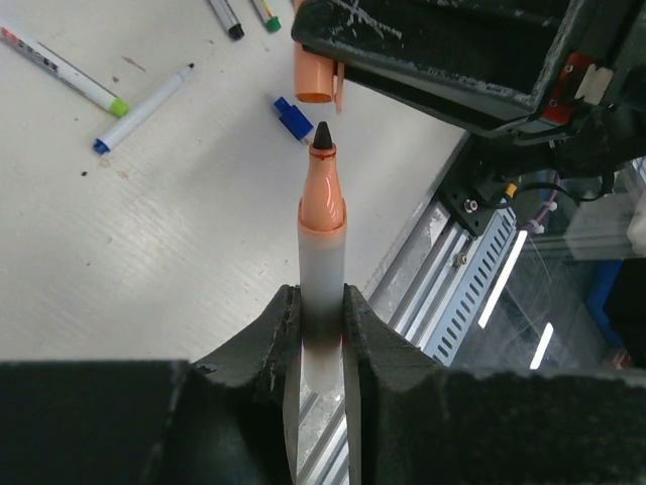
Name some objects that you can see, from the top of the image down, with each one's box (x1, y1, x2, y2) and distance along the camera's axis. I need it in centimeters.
1. white marker with green tip: [0, 17, 129, 117], 22.5 cm
2. white marker with blue cap: [93, 64, 195, 155], 24.7 cm
3. blue marker cap: [274, 97, 314, 141], 29.6 cm

